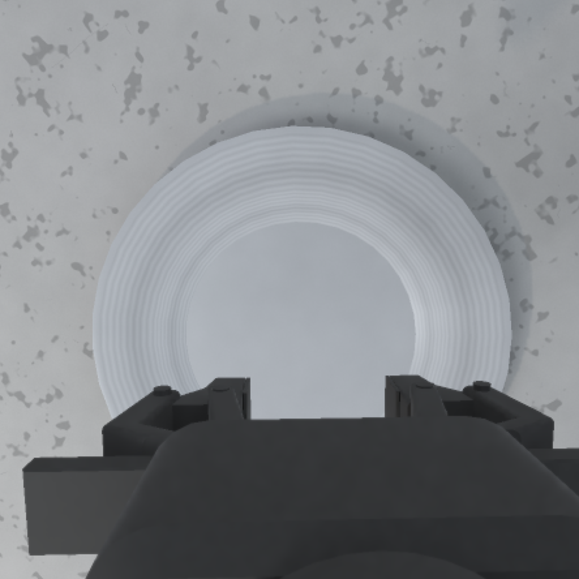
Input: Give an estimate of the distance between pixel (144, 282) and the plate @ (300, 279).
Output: ~80 mm
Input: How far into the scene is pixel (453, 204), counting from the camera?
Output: ~250 mm
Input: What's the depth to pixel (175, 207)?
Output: ~257 mm
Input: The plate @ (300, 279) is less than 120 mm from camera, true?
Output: no
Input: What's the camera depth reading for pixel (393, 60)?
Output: ~257 mm
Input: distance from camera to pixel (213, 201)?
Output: ~258 mm
